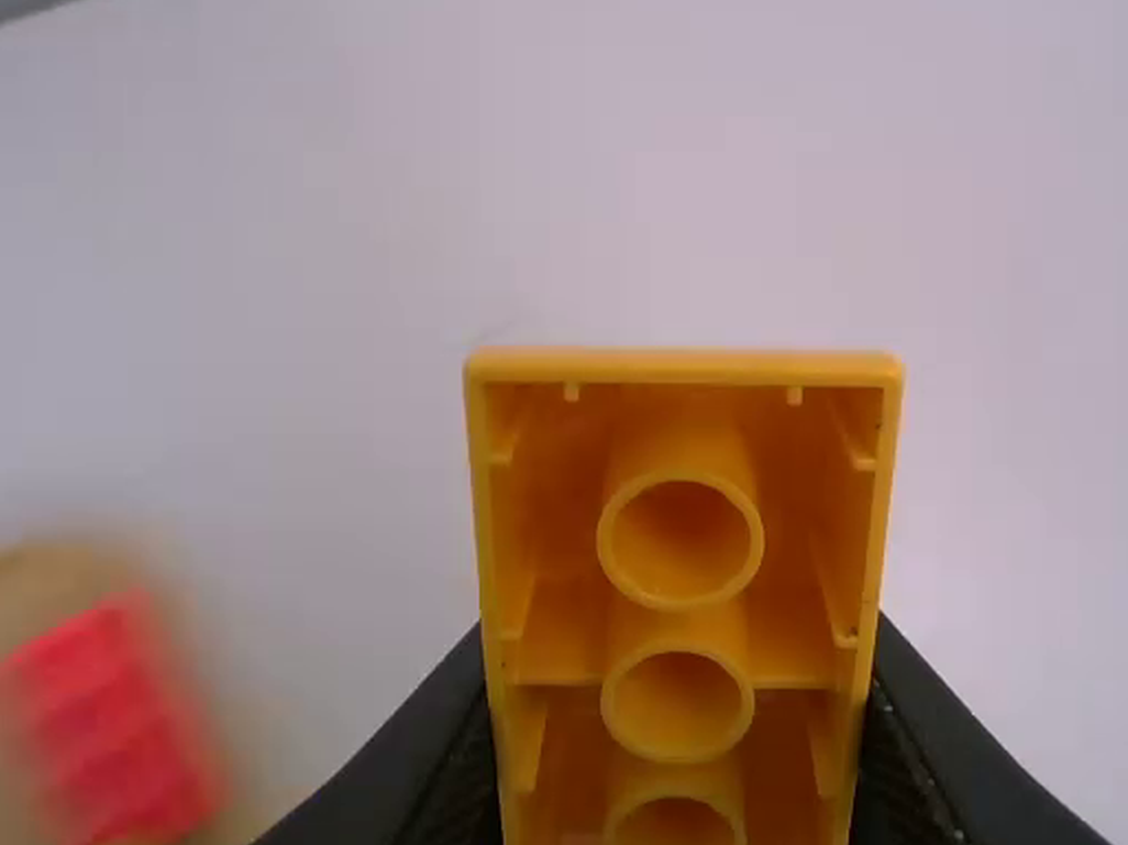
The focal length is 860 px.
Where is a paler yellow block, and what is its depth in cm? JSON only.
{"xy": [682, 505], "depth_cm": 8.2}
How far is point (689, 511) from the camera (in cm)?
8.2
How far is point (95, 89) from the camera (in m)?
0.294
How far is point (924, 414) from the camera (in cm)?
29.9
